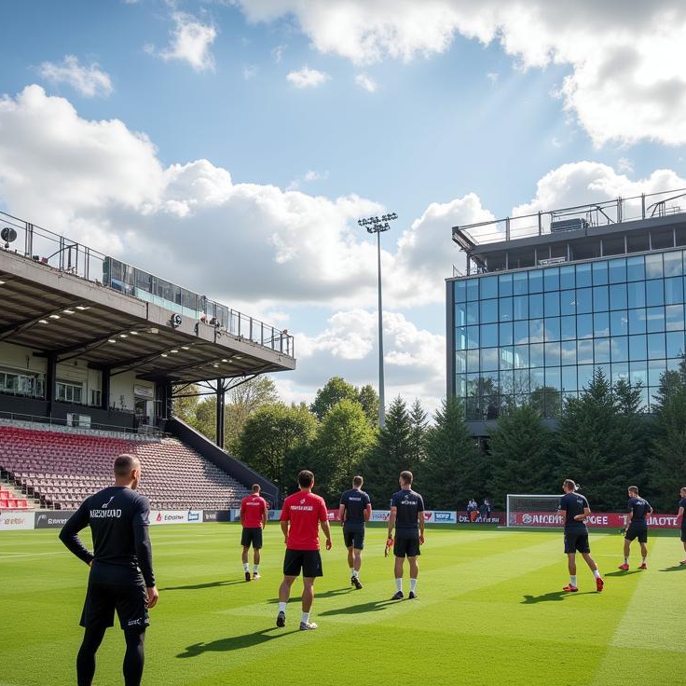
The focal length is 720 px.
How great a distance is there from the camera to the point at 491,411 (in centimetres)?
6435

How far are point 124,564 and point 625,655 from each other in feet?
19.7

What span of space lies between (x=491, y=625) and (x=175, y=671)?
4.70m

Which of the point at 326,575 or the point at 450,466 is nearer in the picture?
the point at 326,575

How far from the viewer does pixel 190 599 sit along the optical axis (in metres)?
12.4

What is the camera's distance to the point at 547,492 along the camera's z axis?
171 ft

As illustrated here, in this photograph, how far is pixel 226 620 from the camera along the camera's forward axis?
1040 centimetres

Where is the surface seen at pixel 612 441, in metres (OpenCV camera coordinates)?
(19.19, 7.03, 50.89)

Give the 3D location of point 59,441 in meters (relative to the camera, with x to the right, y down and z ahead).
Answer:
(-17.23, 6.00, 43.23)

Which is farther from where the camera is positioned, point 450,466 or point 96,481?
point 450,466

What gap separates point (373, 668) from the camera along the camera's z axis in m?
7.55

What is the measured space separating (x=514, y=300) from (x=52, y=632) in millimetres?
60147

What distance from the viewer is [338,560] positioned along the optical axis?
19.5 m

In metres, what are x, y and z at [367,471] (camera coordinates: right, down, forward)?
(2.05, 10.63, 58.85)

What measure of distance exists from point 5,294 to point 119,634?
1229 inches

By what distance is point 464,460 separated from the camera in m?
54.9

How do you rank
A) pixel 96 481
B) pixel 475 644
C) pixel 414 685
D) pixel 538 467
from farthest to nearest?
pixel 538 467 > pixel 96 481 > pixel 475 644 > pixel 414 685

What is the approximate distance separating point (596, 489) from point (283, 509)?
44162 mm

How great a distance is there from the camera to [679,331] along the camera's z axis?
59.0 meters

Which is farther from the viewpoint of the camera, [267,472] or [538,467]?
[267,472]

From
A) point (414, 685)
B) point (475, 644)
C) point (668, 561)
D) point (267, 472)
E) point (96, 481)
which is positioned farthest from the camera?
point (267, 472)

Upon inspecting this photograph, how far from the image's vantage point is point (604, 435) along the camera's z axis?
50935 millimetres

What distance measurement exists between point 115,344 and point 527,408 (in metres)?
30.5
